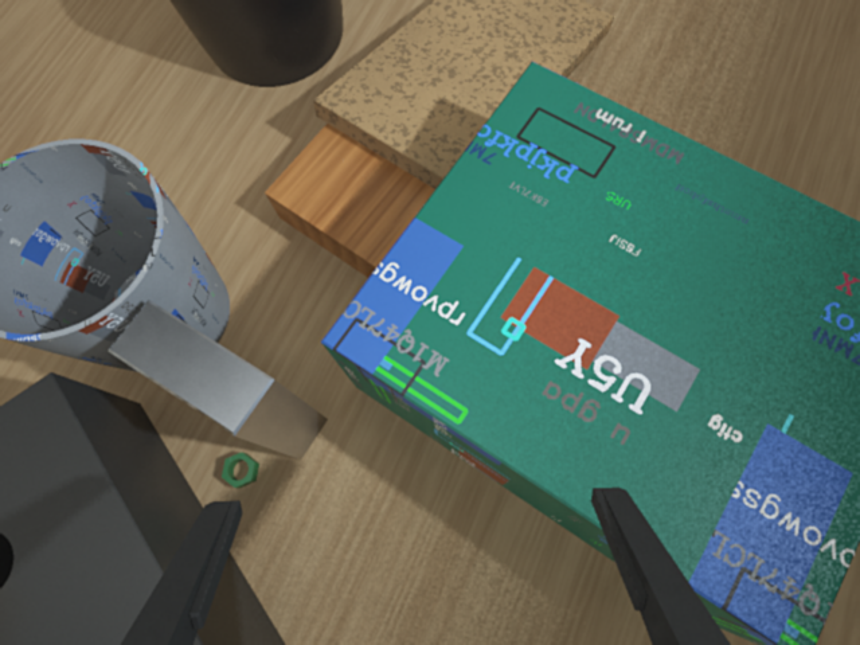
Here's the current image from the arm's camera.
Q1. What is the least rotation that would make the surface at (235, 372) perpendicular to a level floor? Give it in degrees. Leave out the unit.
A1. 90

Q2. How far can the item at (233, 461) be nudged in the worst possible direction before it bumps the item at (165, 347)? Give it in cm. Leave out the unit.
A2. 1.0

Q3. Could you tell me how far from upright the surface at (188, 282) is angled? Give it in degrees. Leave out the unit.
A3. 5

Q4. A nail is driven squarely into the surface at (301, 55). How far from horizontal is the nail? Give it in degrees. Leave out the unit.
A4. 7

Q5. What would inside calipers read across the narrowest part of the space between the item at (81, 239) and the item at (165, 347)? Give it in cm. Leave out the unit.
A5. 0.5

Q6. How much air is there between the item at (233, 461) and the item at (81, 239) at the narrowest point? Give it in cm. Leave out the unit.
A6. 4.7

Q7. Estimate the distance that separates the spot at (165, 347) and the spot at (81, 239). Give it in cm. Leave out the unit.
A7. 10.1

